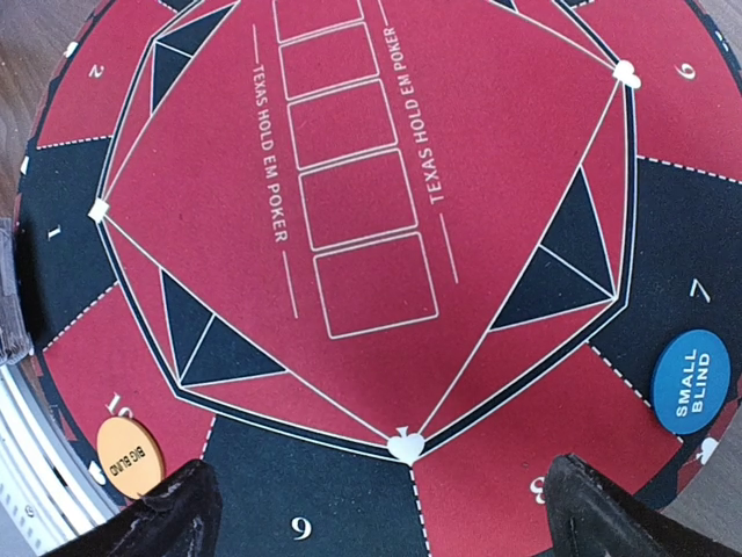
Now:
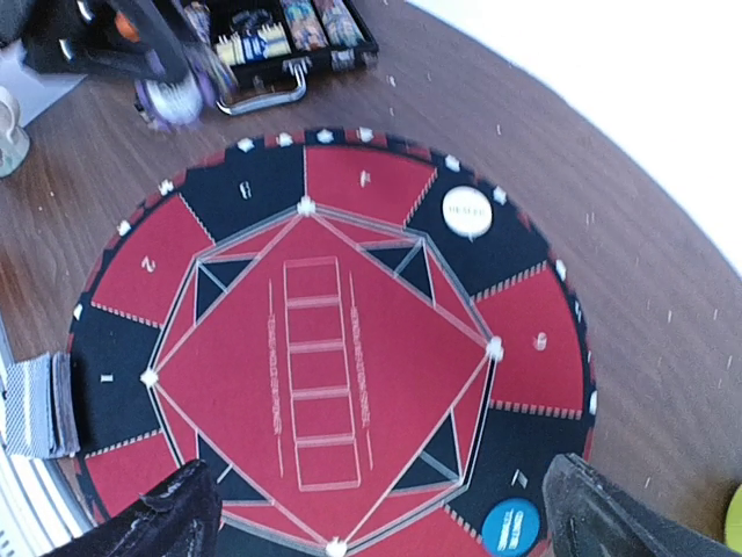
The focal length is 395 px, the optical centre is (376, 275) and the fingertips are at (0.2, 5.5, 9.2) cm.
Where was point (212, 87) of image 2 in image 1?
out of view
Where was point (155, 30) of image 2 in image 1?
out of view
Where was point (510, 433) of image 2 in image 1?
[677, 212]
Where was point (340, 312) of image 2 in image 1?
[366, 36]
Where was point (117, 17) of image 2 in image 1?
out of view
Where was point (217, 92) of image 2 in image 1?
out of view
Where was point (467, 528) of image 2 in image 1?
[628, 383]
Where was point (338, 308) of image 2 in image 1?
[362, 30]
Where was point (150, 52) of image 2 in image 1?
out of view
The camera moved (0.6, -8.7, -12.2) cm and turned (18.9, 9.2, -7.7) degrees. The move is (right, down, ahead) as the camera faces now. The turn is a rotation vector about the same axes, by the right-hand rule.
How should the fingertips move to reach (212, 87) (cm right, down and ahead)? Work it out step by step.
In image 1: out of view, so can't triangulate
Depth ≈ 17.2 cm
Right of the camera ≈ -8.2 cm
Down from the camera ≈ -9.5 cm
Offset = (right, down, depth) - fingertips = (-8.2, -9.5, 17.2) - (0.2, 5.5, 9.2) = (-8.4, -15.0, 8.0) cm
Between the fingers? no
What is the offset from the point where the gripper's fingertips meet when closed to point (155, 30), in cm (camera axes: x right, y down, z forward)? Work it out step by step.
In image 1: out of view, so can't triangulate
Depth ≈ 13.5 cm
Right of the camera ≈ -9.9 cm
Down from the camera ≈ -11.0 cm
Offset = (right, down, depth) - fingertips = (-9.9, -11.0, 13.5) - (0.2, 5.5, 9.2) = (-10.1, -16.5, 4.3) cm
Between the fingers? no
